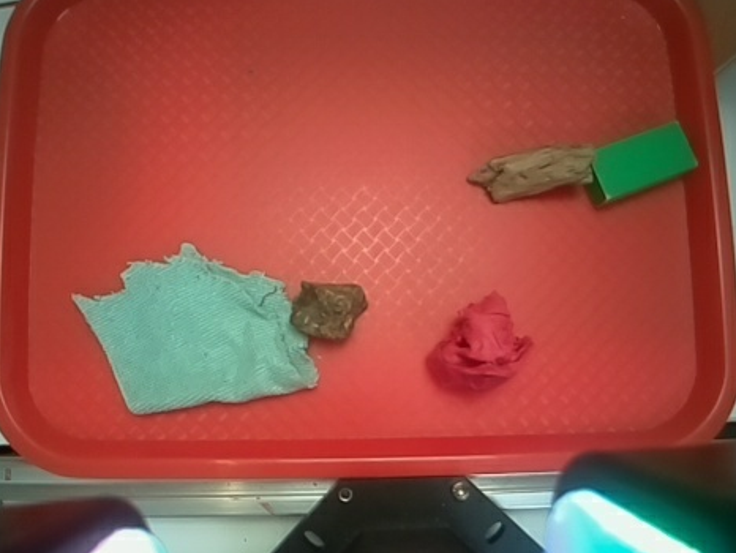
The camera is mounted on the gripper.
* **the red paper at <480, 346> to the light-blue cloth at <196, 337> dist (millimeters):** 147
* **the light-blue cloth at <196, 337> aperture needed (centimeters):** 10.2
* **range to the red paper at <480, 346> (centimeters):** 23.9
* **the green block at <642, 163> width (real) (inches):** 1.2
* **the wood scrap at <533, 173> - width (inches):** 1.0
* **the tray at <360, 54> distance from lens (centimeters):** 29.1
